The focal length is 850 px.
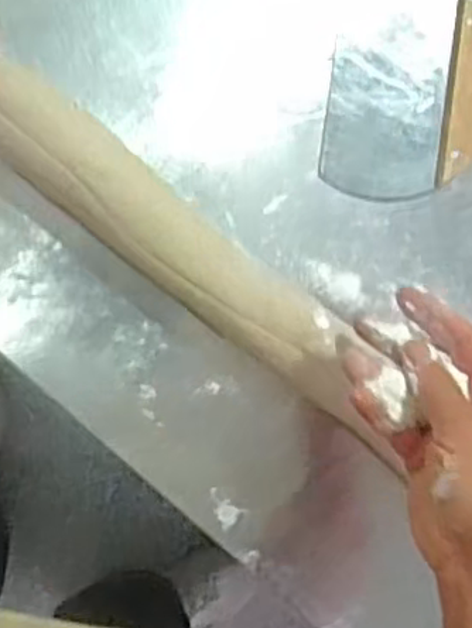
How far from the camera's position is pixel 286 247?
55.6 centimetres

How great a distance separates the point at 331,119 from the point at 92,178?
17.3 cm

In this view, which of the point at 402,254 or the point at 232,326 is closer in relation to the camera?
the point at 232,326

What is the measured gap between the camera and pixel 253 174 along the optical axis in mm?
555

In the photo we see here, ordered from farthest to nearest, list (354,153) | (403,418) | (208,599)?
(208,599) → (354,153) → (403,418)

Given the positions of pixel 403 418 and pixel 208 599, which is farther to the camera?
pixel 208 599

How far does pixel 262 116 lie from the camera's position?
559 mm

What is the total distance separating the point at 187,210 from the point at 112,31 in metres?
0.14

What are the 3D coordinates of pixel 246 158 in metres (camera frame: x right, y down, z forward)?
(0.007, -0.102, 0.556)

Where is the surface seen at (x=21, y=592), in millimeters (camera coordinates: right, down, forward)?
(-307, 397, 1236)

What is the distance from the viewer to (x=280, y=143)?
1.838 ft

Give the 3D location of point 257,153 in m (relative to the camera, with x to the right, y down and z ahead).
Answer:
(0.014, -0.106, 0.557)

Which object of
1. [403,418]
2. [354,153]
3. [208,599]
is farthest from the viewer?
[208,599]

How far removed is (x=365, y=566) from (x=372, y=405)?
165 mm

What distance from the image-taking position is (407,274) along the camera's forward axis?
1.883 ft

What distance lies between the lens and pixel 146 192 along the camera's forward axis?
49.8cm

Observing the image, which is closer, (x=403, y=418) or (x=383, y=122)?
(x=403, y=418)

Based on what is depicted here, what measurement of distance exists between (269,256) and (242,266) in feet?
0.17

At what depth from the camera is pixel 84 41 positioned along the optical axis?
54.1cm

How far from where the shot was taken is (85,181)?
0.49m

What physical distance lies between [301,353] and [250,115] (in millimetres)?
162

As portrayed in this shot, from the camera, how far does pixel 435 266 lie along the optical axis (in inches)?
22.76

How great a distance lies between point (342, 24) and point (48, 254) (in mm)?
249
